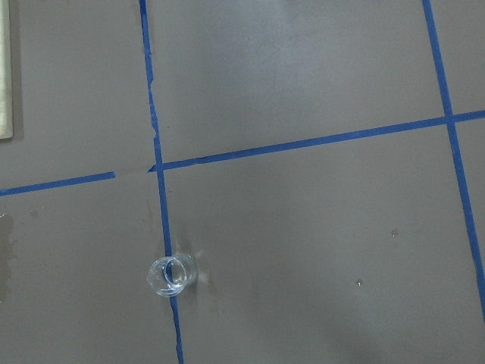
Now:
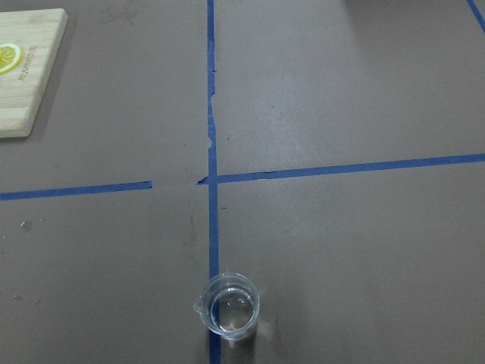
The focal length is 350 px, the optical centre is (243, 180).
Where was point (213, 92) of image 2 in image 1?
[151, 79]
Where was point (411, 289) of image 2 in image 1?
[305, 247]
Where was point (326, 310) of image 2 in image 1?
[244, 264]
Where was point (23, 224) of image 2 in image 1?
[30, 212]
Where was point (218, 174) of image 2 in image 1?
[163, 161]
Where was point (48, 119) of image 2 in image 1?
[23, 118]
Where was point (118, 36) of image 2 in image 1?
[59, 18]
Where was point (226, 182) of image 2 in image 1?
[170, 168]
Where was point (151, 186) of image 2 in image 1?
[114, 176]
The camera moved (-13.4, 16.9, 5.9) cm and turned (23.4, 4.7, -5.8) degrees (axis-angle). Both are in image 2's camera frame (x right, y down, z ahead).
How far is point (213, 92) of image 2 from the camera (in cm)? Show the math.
Match in image 1: (151, 79)
Lens distortion: small
With the camera's turn undone = (151, 79) rotated by (-23.4, -4.7, 5.8) degrees = (127, 214)
Shift in y = 214 − 92 = 122 px
Pixels from centre = 214 − 180 = 34 px
Depth = (focal length × move down − pixels from centre × move ahead) / shift = (350 × 16.9 − 34 × 5.9) / 122 = (5915 − 200.6) / 122 = 5714.4 / 122 = 46.8 cm
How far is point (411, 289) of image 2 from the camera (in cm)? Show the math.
Match in image 1: (305, 247)
Lens distortion: small
With the camera's turn undone = (305, 247) rotated by (-23.4, -4.7, 5.8) degrees = (268, 422)
Shift in x = 268 − 411 = -143 px
Pixels from centre = 268 − 243 = 25 px
Depth = (focal length × move right − pixels from centre × move ahead) / shift = (350 × (-13.4) − 25 × 5.9) / (-143) = (-4690 − 147.5) / (-143) = -4837.5 / (-143) = 33.8 cm
